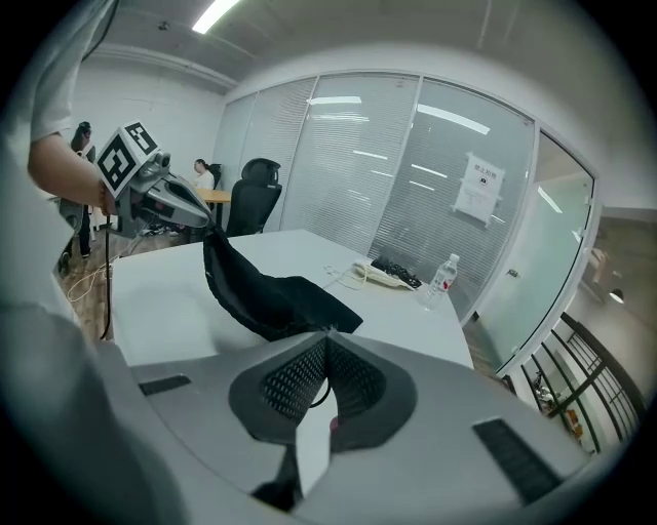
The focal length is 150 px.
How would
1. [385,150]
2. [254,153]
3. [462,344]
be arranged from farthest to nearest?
[254,153]
[385,150]
[462,344]

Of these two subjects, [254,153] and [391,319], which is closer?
[391,319]

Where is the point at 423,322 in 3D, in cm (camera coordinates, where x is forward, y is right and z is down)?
(44.2, 30.7, 21.0)

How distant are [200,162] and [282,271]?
2804 millimetres

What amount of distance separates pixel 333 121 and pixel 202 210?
163.2 centimetres

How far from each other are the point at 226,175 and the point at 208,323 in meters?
2.823

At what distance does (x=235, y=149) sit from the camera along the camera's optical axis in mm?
1901

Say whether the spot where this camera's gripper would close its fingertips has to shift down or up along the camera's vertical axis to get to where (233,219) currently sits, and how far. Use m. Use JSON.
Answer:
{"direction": "up", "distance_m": 0.292}

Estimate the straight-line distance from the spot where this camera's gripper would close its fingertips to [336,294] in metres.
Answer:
0.369

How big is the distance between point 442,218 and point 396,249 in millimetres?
452

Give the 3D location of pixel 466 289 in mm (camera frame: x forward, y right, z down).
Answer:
(1050, 1158, 265)

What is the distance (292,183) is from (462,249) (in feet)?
5.730

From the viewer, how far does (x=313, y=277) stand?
1.724ft

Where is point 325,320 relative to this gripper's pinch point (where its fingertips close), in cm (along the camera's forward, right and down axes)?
(25.6, -0.2, 9.8)

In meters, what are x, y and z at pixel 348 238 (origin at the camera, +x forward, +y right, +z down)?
(1.442, 0.178, -0.188)

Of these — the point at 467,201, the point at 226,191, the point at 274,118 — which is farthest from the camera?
the point at 226,191

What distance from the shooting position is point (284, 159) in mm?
1551

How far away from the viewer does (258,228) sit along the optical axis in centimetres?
115.5

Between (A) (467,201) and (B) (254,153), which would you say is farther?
(B) (254,153)

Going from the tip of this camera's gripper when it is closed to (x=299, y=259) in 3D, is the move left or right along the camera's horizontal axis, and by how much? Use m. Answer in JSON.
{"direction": "left", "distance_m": 0.115}

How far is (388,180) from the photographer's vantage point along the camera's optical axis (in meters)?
1.159

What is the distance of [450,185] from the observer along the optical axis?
95.0cm

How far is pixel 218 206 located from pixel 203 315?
5.835 feet

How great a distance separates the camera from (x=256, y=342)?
0.249 meters

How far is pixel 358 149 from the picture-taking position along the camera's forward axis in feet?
3.919

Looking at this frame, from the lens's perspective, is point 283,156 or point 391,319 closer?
point 391,319

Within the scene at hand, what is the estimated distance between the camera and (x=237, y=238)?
63.0 centimetres
